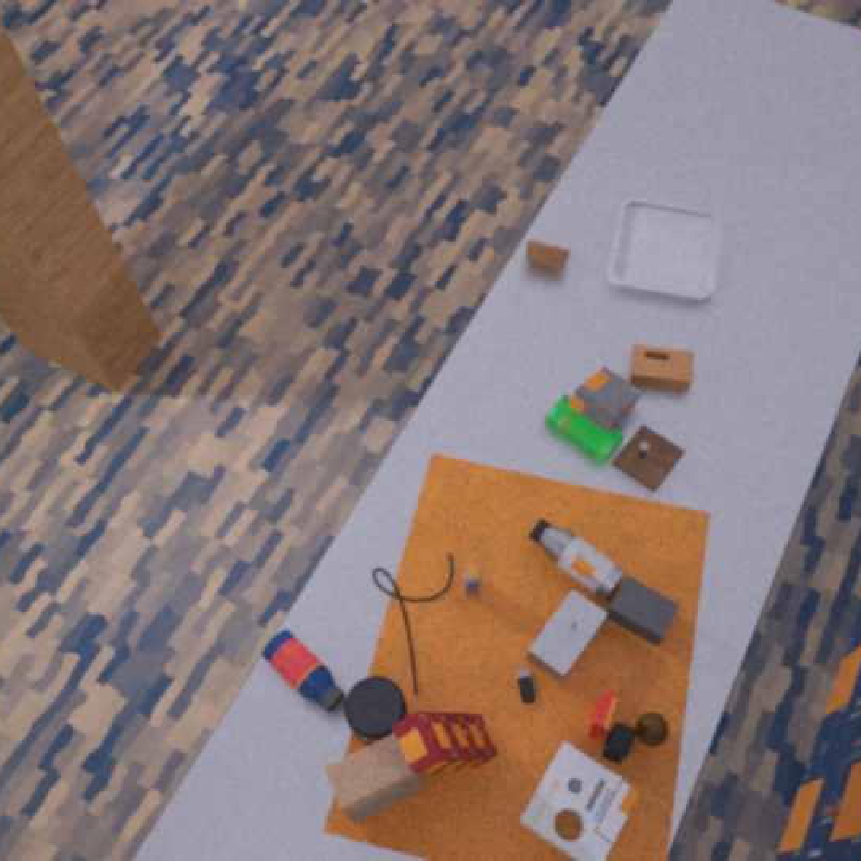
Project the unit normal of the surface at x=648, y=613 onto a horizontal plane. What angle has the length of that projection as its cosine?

approximately 90°

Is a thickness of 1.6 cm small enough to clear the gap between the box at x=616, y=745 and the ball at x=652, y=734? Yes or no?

no

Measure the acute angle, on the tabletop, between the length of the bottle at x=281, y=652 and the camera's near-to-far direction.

approximately 44°

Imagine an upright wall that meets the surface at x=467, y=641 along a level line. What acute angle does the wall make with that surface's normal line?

approximately 0°

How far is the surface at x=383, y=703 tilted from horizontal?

approximately 0°

